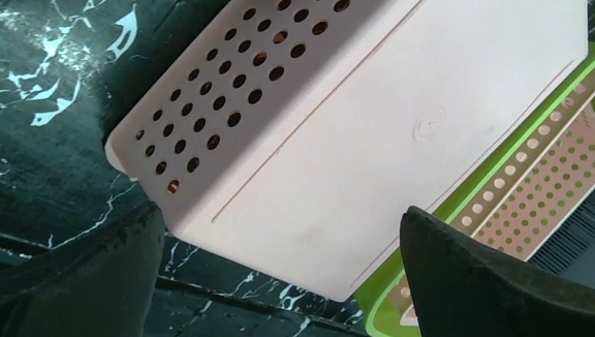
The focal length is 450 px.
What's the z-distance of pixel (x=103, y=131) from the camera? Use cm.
Depth: 24.8 cm.
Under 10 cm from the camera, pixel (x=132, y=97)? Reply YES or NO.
NO
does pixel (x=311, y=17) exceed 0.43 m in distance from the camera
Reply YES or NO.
NO
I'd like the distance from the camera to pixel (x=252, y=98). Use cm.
It's 21.5 cm away.
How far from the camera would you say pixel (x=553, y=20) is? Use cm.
27.5 cm or so.
